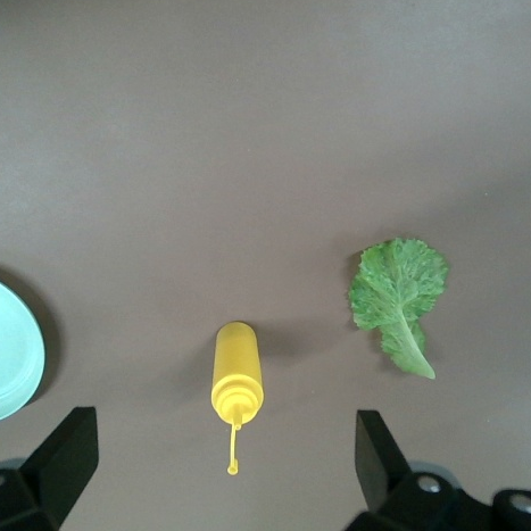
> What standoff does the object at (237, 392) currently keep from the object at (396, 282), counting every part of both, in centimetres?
11.7
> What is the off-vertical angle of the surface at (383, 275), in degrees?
72
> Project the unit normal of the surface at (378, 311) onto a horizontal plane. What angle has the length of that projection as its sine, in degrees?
26
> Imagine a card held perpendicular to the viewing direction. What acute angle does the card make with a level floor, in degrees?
15
